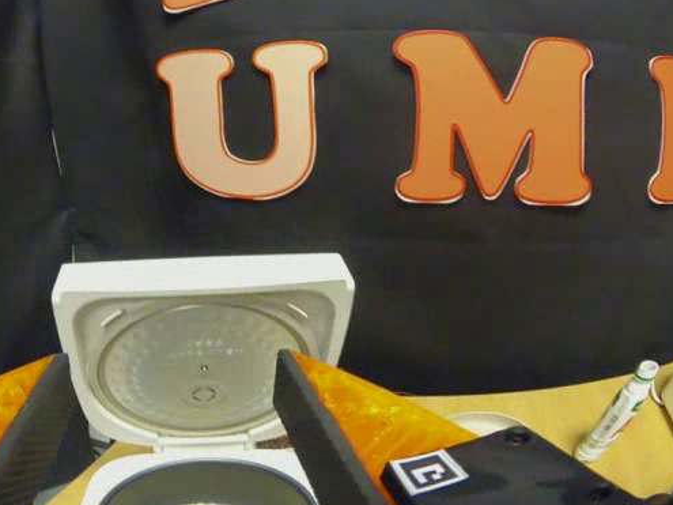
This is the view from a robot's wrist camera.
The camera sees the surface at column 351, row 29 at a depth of 66 cm.
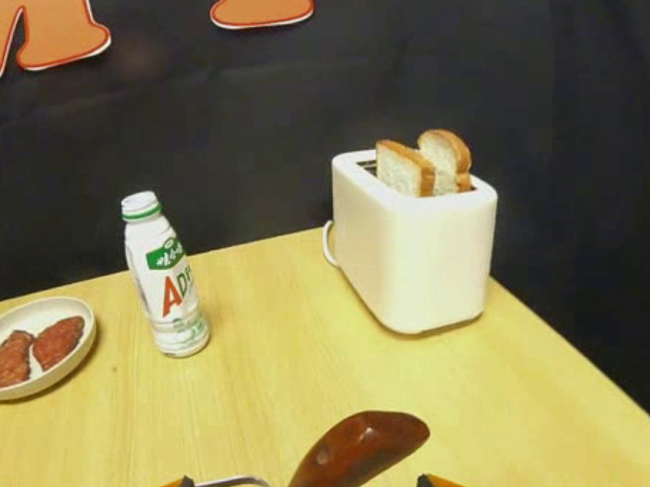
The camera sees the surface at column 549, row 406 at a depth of 35 cm.
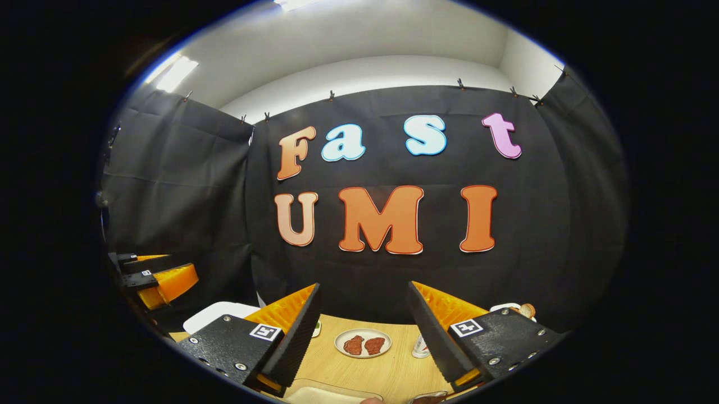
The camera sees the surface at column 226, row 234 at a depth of 87 cm.
